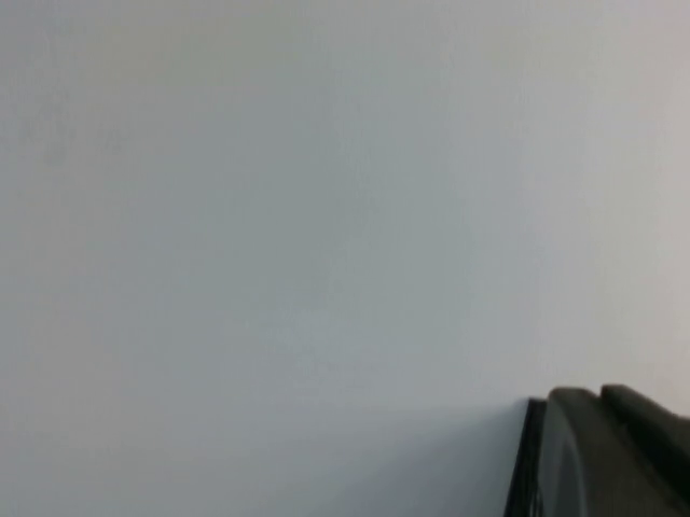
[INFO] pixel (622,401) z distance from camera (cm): 10.2
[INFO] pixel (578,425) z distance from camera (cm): 9.5
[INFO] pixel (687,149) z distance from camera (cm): 15.8
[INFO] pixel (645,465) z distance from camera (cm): 8.5
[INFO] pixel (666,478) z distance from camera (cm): 8.5
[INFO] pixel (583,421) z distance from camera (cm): 9.6
